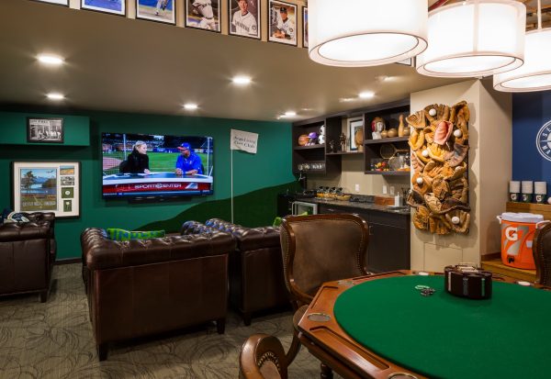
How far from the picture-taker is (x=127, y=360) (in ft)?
8.56

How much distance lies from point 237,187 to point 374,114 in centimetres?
273

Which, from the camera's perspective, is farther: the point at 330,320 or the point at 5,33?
the point at 5,33

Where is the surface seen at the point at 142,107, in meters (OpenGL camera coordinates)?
(-1.94, 1.19, -5.44)

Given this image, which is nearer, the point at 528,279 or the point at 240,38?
the point at 240,38

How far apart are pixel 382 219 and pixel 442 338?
3851 mm

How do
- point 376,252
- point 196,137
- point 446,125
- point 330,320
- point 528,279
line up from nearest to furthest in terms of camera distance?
point 330,320 < point 528,279 < point 446,125 < point 376,252 < point 196,137

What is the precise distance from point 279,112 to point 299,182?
1.81 m

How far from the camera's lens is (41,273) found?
368cm

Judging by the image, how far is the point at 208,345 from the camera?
2.83 meters

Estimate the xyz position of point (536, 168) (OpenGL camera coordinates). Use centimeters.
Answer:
(273, 22, -389)

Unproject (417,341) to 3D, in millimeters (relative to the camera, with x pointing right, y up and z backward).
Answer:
(424, -456, -1116)

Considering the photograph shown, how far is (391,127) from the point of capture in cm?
539

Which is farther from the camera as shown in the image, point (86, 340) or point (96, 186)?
point (96, 186)

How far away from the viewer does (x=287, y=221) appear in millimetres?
2432

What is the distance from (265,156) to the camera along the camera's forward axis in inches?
277

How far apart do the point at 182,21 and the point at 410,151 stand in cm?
350

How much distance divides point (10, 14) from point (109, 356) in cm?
232

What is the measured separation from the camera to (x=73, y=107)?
5.45m

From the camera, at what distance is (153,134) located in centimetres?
600

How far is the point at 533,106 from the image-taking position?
12.8 ft

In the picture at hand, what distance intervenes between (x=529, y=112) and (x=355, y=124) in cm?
251

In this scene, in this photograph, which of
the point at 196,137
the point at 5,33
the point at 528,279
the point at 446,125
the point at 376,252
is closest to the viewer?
the point at 5,33
